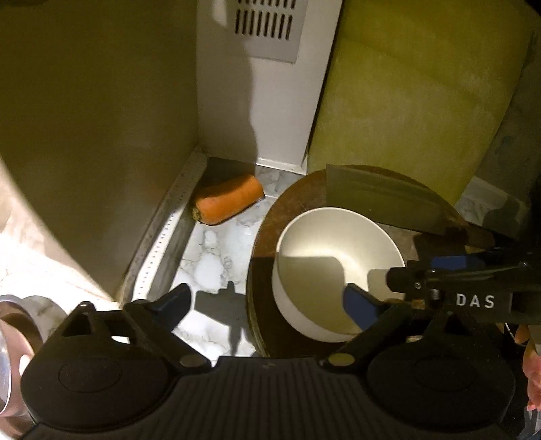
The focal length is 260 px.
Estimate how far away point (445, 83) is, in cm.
26.5
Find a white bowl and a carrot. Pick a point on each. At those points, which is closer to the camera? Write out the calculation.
White bowl: at (340, 243), depth ≈ 22.8 cm
Carrot: at (218, 202), depth ≈ 31.4 cm
Depths: 22.8 < 31.4
Closer to the camera: white bowl
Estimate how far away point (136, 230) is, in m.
0.213
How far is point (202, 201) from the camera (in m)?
0.305
